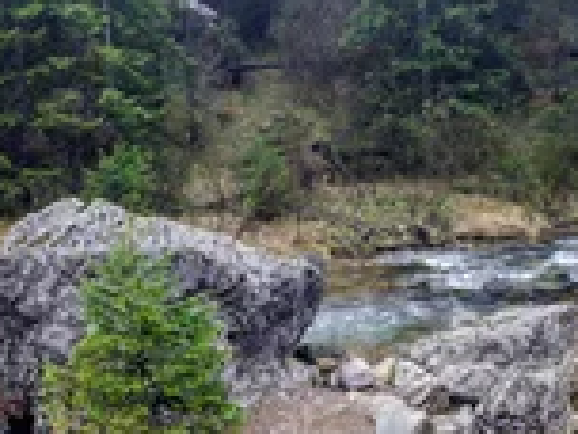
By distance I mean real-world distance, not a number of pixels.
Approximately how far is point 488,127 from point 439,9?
4346mm

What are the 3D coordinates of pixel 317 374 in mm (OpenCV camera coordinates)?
(417, 2301, 17722)

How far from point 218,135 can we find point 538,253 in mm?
12650

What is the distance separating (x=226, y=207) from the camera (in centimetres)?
3550

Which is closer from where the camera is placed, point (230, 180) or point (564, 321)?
point (564, 321)

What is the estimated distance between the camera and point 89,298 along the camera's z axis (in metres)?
14.0

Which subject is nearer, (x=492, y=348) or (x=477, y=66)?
(x=492, y=348)

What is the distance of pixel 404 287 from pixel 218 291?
12615 mm

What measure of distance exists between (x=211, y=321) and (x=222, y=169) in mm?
23788

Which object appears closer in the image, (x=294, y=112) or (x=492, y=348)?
(x=492, y=348)

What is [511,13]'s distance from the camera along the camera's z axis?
4266 cm

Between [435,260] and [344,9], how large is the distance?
16721mm

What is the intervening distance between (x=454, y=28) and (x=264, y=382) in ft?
85.1

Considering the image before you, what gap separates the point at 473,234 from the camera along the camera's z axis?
36134 mm

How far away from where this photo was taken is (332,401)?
54.2ft

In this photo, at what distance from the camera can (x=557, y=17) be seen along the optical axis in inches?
1638

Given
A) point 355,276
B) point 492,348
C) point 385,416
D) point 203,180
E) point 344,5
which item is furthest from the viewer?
point 344,5

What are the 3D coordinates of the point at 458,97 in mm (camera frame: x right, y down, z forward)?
(5575, -3936, 40187)

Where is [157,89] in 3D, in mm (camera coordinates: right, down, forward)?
(-3881, -3765, 36241)

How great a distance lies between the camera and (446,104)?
39.2 meters

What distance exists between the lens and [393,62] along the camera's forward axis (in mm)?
40103

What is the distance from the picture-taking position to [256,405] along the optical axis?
16210 mm

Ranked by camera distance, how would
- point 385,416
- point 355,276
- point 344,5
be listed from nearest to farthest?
point 385,416 → point 355,276 → point 344,5
